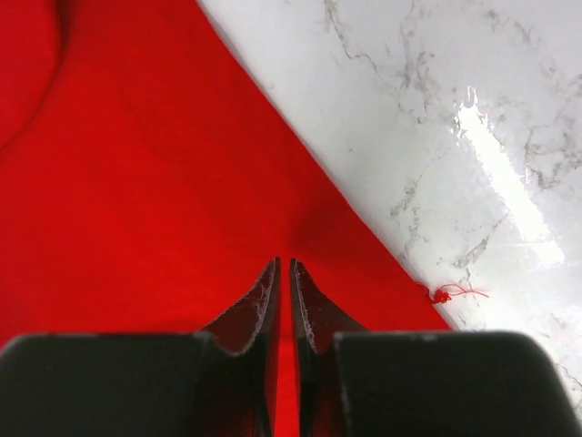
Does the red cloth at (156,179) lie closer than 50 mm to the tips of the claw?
nope

